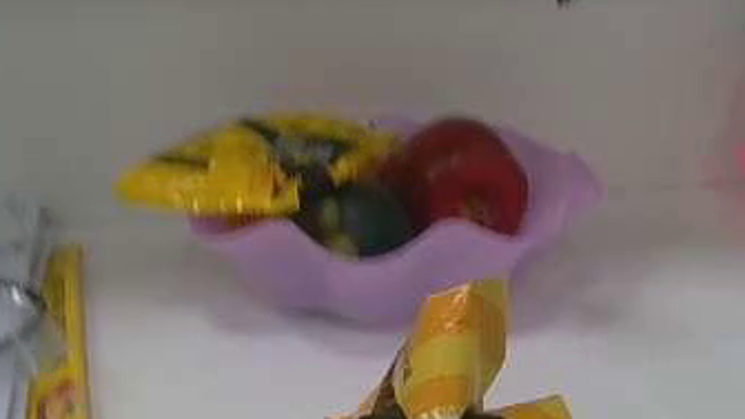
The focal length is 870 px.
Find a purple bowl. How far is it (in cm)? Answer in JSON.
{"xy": [278, 260], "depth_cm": 37.2}
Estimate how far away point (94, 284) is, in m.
0.454
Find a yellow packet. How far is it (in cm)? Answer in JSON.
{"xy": [249, 165], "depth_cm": 38.5}
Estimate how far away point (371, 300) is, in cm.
37.4
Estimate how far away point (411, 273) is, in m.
0.362
